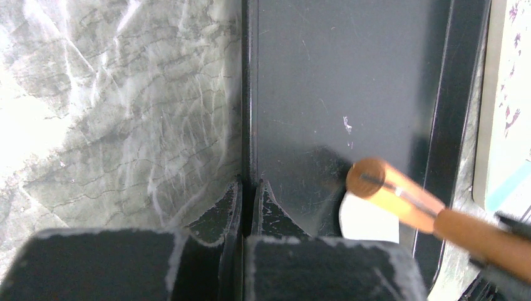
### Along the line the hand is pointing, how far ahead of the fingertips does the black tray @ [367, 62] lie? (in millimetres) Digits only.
95

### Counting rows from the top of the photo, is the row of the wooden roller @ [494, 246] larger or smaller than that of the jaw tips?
larger

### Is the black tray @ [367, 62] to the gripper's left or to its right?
right

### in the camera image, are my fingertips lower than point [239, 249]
no

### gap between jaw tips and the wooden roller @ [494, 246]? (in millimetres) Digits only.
138

